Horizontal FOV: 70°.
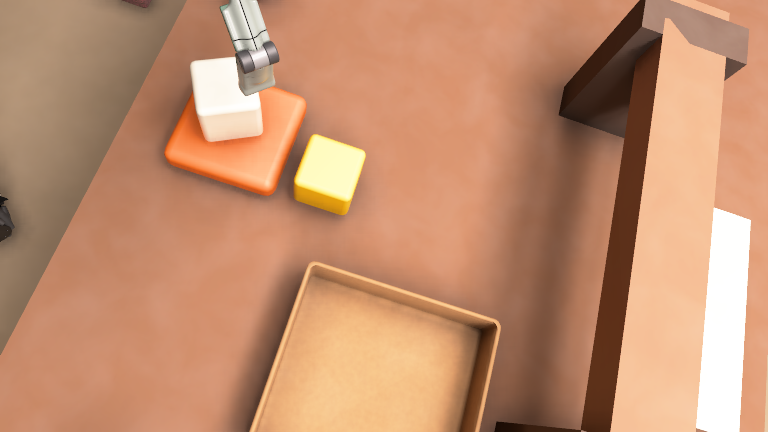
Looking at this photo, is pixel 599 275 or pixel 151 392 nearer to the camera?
pixel 151 392

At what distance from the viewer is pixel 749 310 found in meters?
0.591

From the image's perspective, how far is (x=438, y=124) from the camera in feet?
1.974

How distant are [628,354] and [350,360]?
236 mm

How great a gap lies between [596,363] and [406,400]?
0.174 m

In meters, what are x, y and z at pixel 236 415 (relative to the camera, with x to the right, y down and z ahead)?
(-0.128, 0.173, 0.480)

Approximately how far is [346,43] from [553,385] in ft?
1.371

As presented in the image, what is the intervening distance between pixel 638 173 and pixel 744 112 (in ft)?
1.125

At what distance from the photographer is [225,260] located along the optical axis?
1.706ft

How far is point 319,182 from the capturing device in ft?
1.659

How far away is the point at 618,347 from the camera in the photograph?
1.277 ft

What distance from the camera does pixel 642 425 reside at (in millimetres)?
370

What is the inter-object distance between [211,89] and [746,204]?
23.31 inches

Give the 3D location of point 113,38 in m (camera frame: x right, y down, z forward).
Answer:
(-0.681, -0.447, 1.393)

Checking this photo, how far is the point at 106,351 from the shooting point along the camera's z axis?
1.573 ft

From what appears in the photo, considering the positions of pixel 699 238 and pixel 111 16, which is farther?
pixel 111 16

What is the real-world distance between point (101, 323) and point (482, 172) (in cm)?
39.5

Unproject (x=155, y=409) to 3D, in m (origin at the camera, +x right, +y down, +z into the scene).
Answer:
(-0.195, 0.165, 0.471)

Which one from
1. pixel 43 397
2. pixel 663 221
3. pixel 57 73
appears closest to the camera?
pixel 663 221

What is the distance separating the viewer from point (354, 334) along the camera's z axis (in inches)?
20.13

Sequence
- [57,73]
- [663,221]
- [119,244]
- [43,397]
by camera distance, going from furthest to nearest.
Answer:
[57,73], [119,244], [43,397], [663,221]

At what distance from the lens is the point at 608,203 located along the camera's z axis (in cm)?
60.5
